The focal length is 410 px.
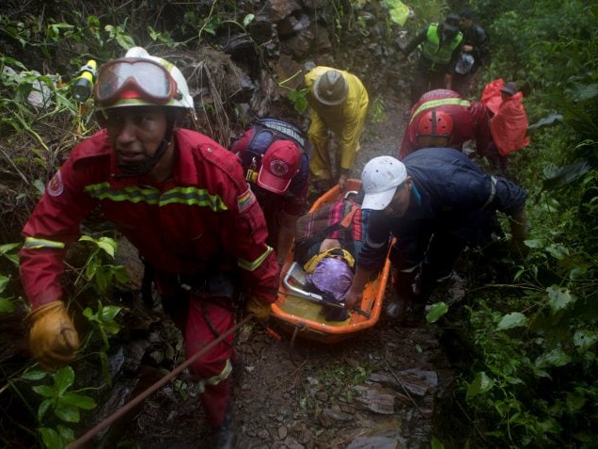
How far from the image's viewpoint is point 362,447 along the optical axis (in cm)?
259

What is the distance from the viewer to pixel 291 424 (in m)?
2.82

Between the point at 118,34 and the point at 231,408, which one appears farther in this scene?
the point at 118,34

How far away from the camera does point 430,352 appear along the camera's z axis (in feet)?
11.0

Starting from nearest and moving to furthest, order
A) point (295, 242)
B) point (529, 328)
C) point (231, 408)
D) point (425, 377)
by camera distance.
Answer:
point (529, 328) → point (231, 408) → point (425, 377) → point (295, 242)

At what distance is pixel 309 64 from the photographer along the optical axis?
18.5 feet

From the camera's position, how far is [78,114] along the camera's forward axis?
112 inches

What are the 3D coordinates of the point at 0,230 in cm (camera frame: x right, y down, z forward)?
(-158, 3, 216)

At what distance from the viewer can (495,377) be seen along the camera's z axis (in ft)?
8.55

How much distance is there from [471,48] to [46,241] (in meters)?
5.88

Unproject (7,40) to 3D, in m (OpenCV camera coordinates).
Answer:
(-2.20, -1.39, 3.09)

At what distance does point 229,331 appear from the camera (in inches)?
84.4

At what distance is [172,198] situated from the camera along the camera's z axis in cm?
181

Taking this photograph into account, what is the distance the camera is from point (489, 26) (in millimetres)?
8034

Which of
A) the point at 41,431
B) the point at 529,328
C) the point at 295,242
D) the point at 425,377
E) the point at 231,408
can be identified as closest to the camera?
the point at 41,431

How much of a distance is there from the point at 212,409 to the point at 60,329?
3.51 feet

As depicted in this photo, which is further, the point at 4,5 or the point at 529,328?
the point at 4,5

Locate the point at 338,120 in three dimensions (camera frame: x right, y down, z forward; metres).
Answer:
(0.43, -1.15, 4.59)

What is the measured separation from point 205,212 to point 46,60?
7.94ft

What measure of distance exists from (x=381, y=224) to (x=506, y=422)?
135 centimetres

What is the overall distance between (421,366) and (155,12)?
420cm

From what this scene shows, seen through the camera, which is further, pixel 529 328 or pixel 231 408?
pixel 231 408

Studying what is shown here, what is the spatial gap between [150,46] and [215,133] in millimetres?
1070
